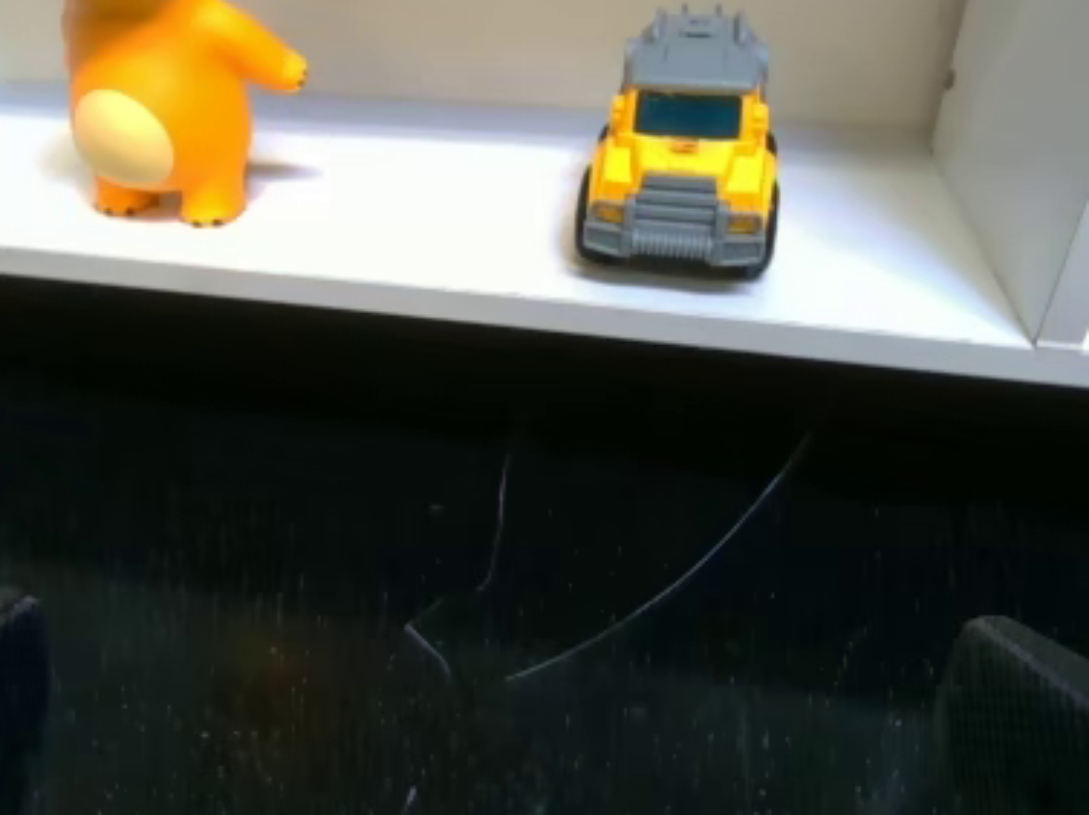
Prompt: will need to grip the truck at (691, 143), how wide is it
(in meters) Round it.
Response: 0.05 m.

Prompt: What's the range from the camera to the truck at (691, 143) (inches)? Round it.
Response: 11 in.

